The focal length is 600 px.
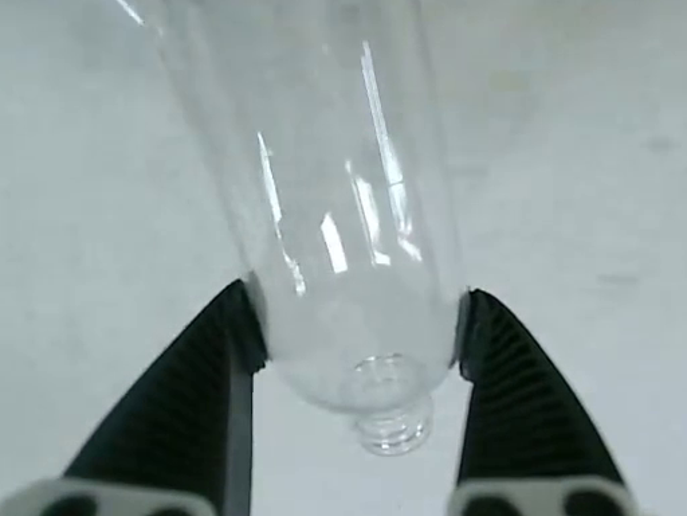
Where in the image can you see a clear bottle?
[321, 148]

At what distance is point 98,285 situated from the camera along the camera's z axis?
221 mm

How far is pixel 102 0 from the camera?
17.6 centimetres

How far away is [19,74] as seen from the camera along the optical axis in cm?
18.8

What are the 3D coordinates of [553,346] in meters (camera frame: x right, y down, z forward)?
(0.075, 0.031, 0.213)

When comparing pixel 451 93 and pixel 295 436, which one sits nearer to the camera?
pixel 451 93

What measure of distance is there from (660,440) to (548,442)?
17.0cm

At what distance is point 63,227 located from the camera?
0.693 ft

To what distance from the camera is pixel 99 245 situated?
213mm

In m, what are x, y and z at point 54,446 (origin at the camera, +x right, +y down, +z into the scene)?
(-0.120, 0.078, 0.260)

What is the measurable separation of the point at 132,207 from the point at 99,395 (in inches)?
3.30

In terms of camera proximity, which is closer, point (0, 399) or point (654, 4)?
point (654, 4)

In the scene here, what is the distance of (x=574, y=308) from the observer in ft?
0.67

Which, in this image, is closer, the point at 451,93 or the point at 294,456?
the point at 451,93

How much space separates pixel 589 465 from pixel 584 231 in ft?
0.40

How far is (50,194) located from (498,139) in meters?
0.15

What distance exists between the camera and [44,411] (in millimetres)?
251

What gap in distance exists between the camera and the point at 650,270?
0.644ft
